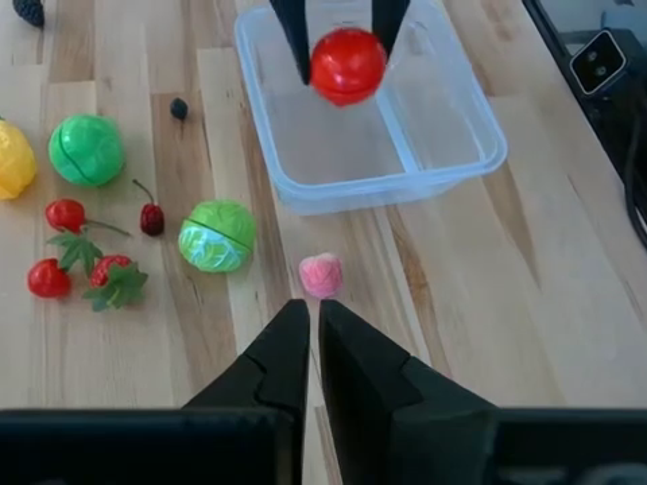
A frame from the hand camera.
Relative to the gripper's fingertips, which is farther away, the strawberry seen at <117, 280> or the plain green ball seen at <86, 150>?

the plain green ball

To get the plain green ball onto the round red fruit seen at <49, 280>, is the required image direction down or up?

down

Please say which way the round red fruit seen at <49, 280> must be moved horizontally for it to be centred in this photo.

right

